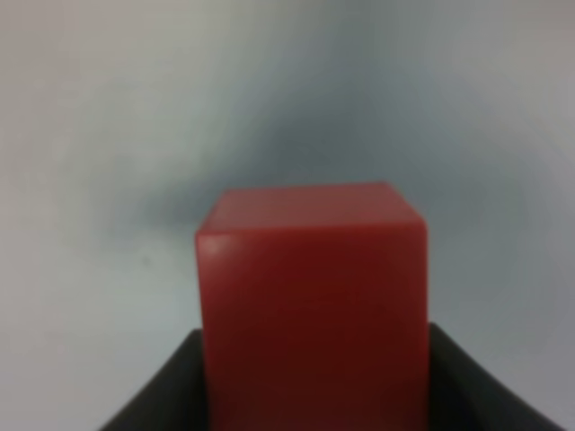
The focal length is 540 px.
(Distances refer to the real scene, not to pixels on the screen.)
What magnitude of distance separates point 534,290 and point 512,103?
2.70 inches

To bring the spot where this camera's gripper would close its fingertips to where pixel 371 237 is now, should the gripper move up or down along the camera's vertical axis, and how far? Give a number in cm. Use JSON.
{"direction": "up", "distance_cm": 2.7}

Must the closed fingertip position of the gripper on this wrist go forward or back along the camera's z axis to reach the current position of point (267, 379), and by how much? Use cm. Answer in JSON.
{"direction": "back", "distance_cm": 2.2}

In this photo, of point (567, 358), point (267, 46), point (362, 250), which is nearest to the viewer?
point (362, 250)

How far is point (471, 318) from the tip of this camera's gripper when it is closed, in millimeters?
105

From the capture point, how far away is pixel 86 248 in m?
0.192

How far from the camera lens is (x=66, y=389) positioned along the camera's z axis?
0.202 meters

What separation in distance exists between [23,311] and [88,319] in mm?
23

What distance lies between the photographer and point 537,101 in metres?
0.188

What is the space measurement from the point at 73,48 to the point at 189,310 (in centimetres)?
9.7

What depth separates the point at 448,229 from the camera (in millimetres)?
195

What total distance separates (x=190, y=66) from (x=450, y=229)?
0.107 meters

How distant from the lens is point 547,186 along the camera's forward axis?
0.636ft

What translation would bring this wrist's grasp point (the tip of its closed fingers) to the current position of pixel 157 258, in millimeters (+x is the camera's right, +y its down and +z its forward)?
(-50, -17, 74)

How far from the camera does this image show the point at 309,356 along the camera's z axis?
9.7cm

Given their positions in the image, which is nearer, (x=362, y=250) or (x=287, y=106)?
(x=362, y=250)

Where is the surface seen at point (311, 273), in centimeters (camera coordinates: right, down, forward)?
(0.4, 0.9, 9.4)

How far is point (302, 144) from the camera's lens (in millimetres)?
187

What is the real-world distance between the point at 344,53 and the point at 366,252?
108mm

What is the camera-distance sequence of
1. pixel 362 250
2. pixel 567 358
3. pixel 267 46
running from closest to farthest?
pixel 362 250
pixel 267 46
pixel 567 358

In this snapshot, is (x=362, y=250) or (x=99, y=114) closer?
(x=362, y=250)

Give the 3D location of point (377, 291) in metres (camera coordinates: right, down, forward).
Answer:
(0.016, 0.013, 0.095)

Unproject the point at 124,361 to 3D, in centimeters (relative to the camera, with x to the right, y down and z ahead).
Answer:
(-5.9, 5.2, 20.0)

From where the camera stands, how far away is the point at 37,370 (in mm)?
200

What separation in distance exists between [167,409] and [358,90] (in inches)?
5.13

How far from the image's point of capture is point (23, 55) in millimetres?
178
